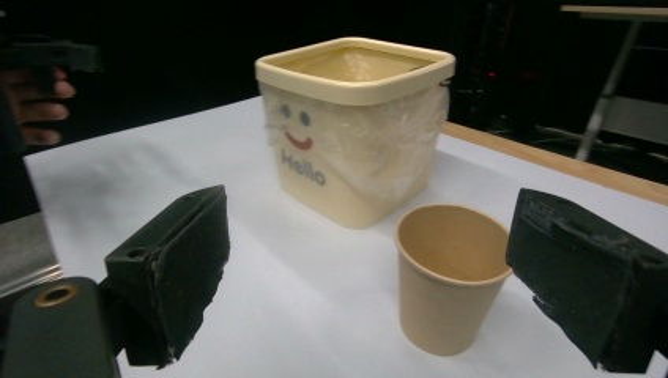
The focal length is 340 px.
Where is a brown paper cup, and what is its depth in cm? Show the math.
Position in the image: (437, 315)
Edges: (450, 205), (459, 352)
Size in pixels = sqrt((459 - 450)^2 + (352 - 205)^2) = 147 px
Real size: about 9.7 cm
Depth = focal length * real size / size in pixels = 340 * 9.7 / 147 = 22.4 cm
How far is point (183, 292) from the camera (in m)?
0.065
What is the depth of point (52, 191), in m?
0.428
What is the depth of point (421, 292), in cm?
20.1
